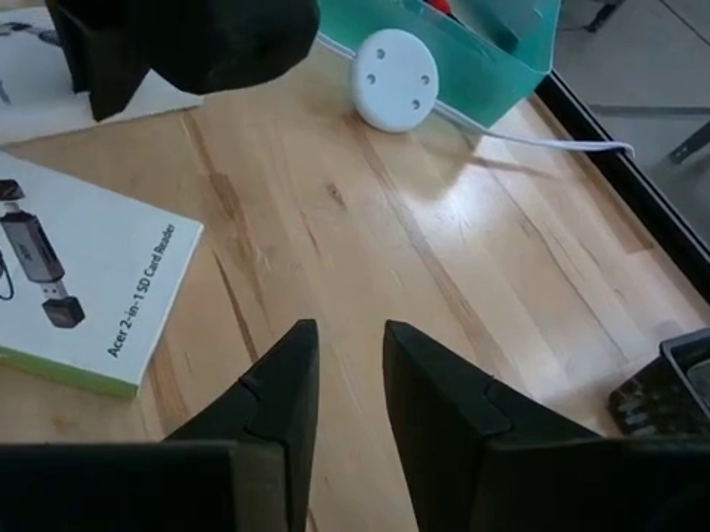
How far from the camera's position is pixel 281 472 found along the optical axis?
2.16 inches

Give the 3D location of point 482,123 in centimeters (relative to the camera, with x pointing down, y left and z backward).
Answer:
(-11.2, -9.9, -38.7)

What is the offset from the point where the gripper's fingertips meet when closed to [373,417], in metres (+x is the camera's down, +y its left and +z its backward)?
(0.051, -0.007, -0.111)

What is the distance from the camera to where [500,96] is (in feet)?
1.209

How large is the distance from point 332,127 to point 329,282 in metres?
0.125

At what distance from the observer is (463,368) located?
0.082 meters

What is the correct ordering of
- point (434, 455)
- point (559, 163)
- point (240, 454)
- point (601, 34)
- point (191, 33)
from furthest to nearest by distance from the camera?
point (601, 34) > point (559, 163) > point (191, 33) > point (434, 455) > point (240, 454)

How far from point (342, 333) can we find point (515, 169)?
0.745ft

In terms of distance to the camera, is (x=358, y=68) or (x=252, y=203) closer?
(x=252, y=203)

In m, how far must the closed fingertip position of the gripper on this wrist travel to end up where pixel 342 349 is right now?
0.126

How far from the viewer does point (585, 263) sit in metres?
0.356

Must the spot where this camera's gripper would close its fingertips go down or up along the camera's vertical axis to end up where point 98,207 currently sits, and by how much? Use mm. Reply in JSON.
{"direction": "up", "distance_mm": 44}

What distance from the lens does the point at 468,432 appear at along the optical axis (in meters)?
0.065

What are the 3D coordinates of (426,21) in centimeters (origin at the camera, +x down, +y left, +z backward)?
(-17.4, -5.0, -34.5)

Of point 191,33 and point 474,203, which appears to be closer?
point 191,33

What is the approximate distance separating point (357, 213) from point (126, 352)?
157 mm

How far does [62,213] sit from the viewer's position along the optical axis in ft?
0.637

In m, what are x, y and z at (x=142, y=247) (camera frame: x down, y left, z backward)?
(-0.008, 0.092, -0.202)

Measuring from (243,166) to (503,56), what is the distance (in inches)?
8.09

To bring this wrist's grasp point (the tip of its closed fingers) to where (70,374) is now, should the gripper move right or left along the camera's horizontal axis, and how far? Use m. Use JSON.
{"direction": "left", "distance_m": 0.106}

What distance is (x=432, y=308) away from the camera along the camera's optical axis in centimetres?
27.3

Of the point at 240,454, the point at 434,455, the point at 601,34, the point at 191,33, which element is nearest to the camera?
the point at 240,454

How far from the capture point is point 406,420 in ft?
0.293

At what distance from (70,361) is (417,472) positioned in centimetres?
13.9

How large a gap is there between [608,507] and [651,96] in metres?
3.633

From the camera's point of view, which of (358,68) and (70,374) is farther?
(358,68)

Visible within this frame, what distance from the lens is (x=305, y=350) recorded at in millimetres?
87
